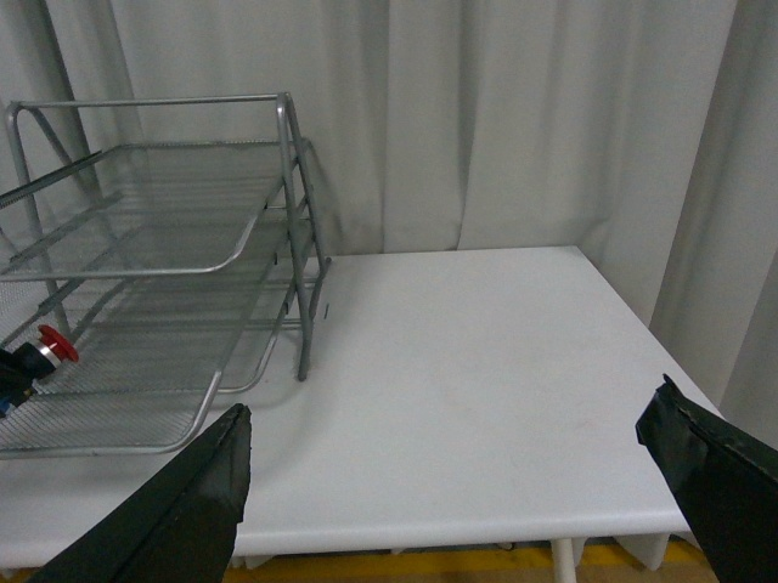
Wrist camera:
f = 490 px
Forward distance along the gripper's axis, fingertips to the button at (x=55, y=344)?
It's 23.2 cm.

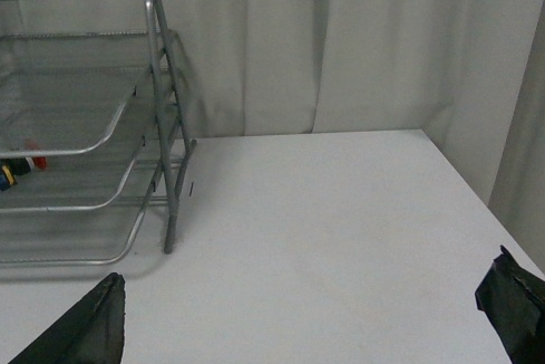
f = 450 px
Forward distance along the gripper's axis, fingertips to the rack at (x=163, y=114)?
It's 40.5 cm.

